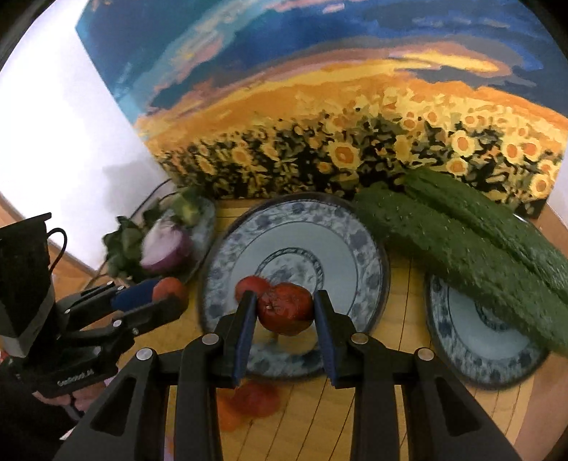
(1) In this photo, does pixel [124, 129] lie less than 130 mm from the point the shot was taken from? (Y/N)
Solution: N
(2) Estimate how far from the lens pixel [291, 227] is.
Solution: 219 mm
(3) Between pixel [278, 358] and pixel [458, 341], which is further from where the shot was taken?
Solution: Pixel [278, 358]
